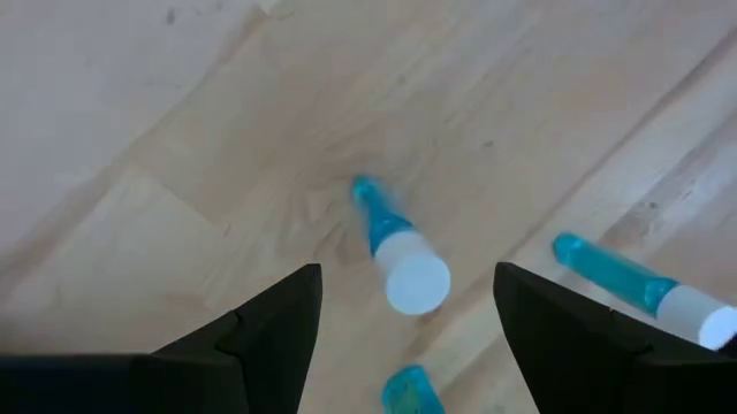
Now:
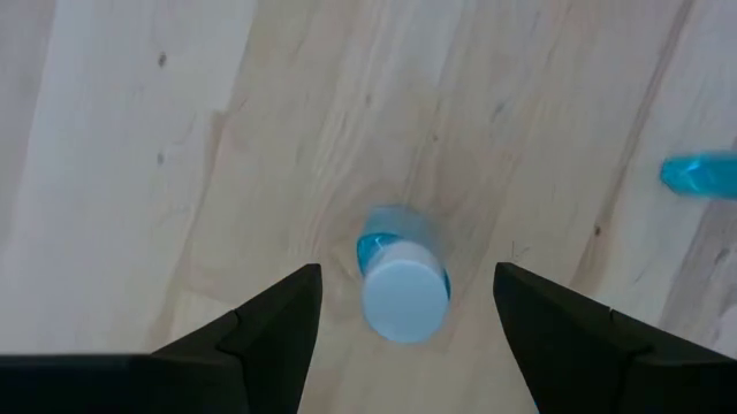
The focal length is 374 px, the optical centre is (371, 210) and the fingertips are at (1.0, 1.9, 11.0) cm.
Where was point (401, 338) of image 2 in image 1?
[409, 311]
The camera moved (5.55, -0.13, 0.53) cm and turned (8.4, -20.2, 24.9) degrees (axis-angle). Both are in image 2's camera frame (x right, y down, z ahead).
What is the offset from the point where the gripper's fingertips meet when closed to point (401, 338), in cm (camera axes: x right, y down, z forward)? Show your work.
Match in image 1: (409, 311)
Lens distortion: small
Corrected for the turn = (409, 311) rotated by (-8.4, 20.2, -24.9) degrees = (618, 327)
Parallax in x = 618 − 401 = 217 px
Pixels from centre = 618 − 371 = 247 px
Depth = (focal length × move right − pixels from centre × move ahead) / parallax = (374 × 5.55 − 247 × 0.53) / 217 = (2075.7 − 130.91) / 217 = 1944.79 / 217 = 9.0 cm
Right of the camera = (x − centre x) × depth / focal length = (401 − 371) × 9.0 / 374 = 0.7 cm
Down from the camera = (y − centre y) × depth / focal length = (338 − 210) × 9.0 / 374 = 3.1 cm
From the fingertips = (right, down, depth) − fingertips = (0.7, 3.1, 9.0) − (1.0, 1.9, 11.0) = (-0.3, 1.2, -2.0) cm
Is that point where the fingertips would close? yes
